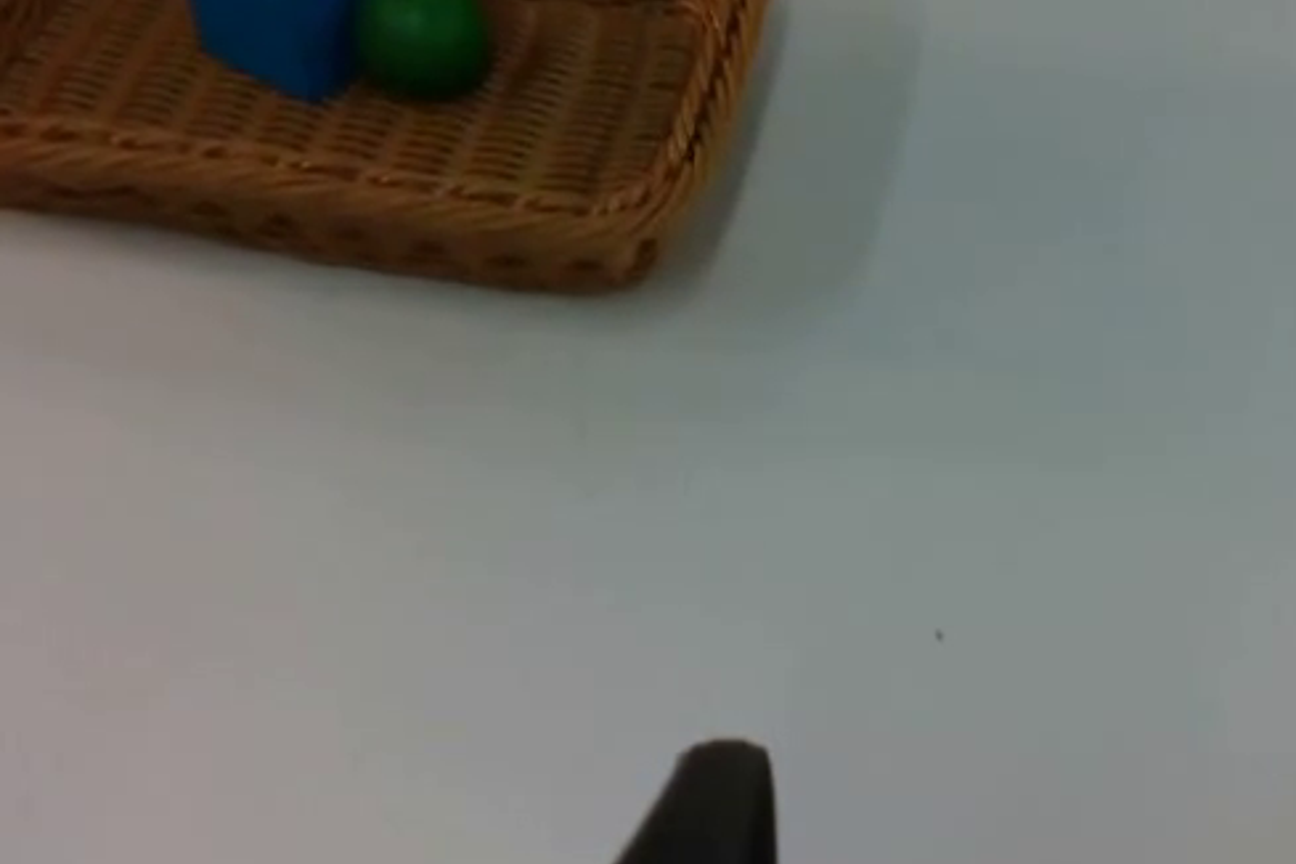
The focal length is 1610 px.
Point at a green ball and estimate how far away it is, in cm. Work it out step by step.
Location: (420, 25)
Edges: (356, 31), (488, 31)
Size in the image = 488 - 356 = 132 px
True size ≈ 4.4 cm
Depth = focal length · true size / size in the image = 1610 · 4.4 / 132 = 53.7 cm
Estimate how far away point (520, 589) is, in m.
0.454
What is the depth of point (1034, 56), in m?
0.617
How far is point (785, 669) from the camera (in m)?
0.438
